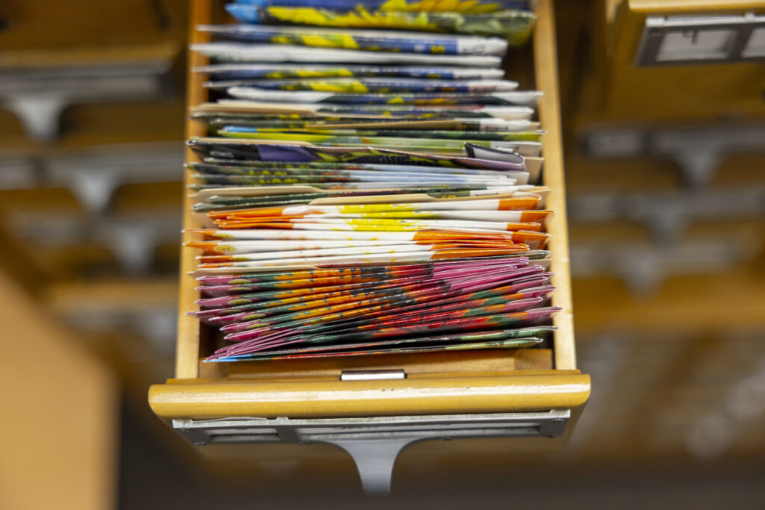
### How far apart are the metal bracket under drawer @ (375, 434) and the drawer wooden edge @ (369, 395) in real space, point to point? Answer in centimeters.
3.1 centimeters

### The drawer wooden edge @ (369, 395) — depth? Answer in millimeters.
350 millimeters

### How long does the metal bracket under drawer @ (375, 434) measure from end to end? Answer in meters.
0.140 meters

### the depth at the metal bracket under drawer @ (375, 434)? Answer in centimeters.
37.6 centimeters

